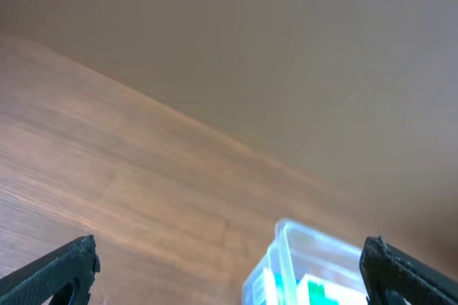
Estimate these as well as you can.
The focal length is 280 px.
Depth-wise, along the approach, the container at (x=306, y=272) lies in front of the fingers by 147 mm.
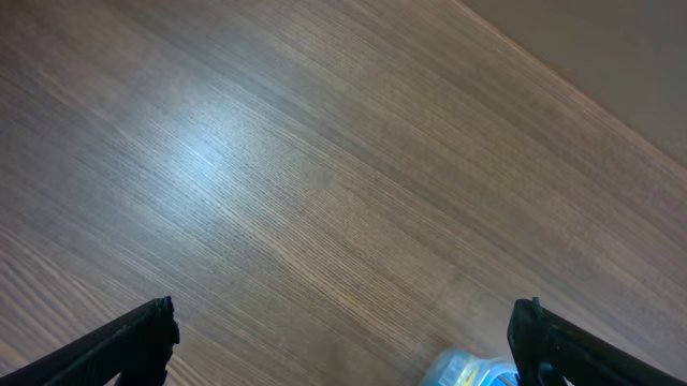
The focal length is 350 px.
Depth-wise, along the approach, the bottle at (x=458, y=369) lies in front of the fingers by 158 mm.
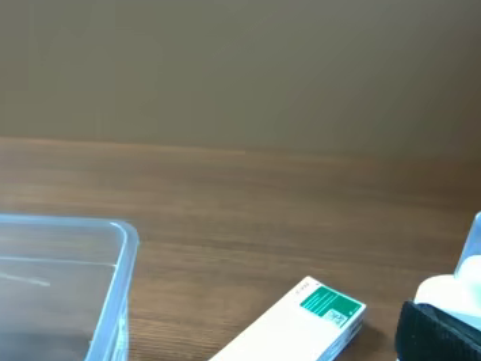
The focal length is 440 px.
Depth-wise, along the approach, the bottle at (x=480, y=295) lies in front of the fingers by 103 mm.
